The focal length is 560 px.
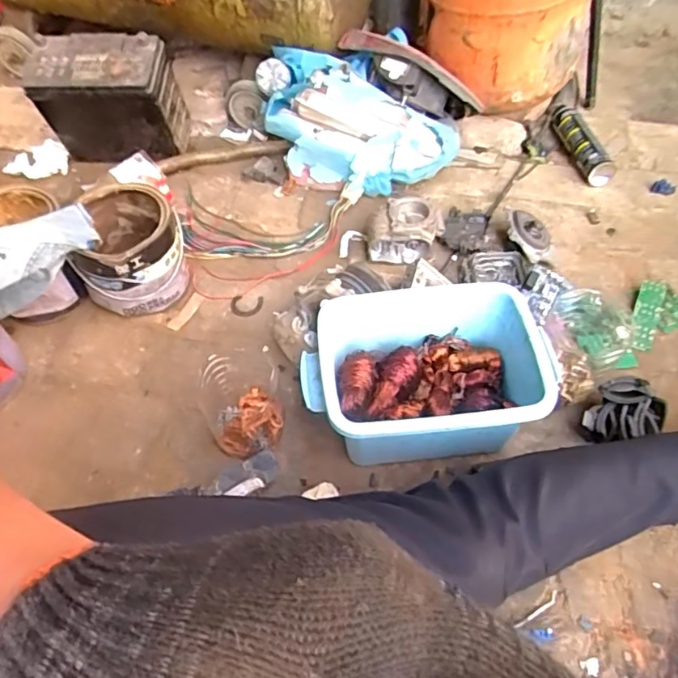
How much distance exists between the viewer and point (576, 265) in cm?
91.6

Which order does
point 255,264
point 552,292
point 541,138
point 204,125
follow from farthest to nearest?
point 204,125 → point 541,138 → point 255,264 → point 552,292

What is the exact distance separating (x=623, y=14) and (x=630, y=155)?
389mm

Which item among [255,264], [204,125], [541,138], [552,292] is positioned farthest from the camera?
[204,125]

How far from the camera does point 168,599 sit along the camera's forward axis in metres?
0.117

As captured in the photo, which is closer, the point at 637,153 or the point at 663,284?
the point at 663,284

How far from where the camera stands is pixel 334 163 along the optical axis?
1.017 metres

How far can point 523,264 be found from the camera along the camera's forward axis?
89.5 centimetres

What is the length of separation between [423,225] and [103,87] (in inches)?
24.21

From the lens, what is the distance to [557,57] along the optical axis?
0.961 meters

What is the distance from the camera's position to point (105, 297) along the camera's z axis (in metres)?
0.868

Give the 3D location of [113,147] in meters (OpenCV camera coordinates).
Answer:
(-0.460, -0.391, 1.138)

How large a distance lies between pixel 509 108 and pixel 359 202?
1.161ft

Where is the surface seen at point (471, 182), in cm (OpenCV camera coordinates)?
(25.1, -29.7, 105.8)

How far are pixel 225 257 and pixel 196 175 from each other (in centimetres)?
23.4

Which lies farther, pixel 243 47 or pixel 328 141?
pixel 243 47

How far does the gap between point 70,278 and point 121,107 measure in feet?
1.222

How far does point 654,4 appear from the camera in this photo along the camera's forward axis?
1.160 m

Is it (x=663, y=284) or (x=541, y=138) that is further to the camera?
(x=541, y=138)

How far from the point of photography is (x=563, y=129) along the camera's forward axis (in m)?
1.059

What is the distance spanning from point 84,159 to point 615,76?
1.121m

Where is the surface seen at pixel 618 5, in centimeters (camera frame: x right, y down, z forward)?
(60.0, -71.6, 119.6)

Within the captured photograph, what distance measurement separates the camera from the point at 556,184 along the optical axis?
1.019 meters
